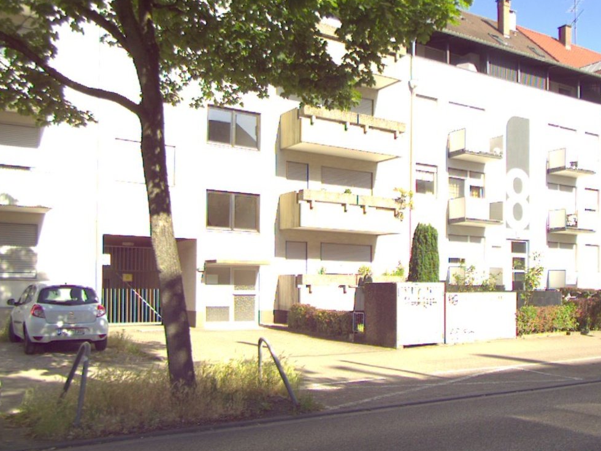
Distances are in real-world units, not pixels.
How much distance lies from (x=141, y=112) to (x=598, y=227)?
2976 cm

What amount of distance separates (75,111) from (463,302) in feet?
36.0

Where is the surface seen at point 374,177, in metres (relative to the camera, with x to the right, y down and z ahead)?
(2.94, -1.81, 24.13)

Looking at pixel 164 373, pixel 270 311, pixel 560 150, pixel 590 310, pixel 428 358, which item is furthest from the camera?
pixel 560 150

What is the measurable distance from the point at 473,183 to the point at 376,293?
552 inches

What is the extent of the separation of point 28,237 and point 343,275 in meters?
10.2

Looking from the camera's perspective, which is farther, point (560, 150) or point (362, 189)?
point (560, 150)

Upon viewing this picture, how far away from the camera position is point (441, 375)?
9931mm

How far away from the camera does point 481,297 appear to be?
16.4m

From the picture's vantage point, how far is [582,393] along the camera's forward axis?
842cm

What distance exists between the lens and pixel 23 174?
16.0 m

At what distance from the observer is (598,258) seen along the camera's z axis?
31.4 meters

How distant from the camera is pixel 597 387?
8.98 meters

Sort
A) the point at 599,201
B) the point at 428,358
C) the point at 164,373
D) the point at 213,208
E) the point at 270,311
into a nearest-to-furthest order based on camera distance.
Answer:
the point at 164,373, the point at 428,358, the point at 270,311, the point at 213,208, the point at 599,201

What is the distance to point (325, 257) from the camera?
22.7 meters

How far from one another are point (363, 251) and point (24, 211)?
484 inches

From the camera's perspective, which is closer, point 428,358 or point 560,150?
point 428,358

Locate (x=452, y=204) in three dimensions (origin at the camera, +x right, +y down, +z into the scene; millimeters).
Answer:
(6424, -824, 25622)

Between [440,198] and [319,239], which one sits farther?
[440,198]

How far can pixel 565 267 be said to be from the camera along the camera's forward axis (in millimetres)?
29971

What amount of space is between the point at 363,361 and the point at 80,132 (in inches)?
453

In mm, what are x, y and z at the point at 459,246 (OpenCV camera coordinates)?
(6930, 937, 26487)

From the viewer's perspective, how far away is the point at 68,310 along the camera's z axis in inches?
497
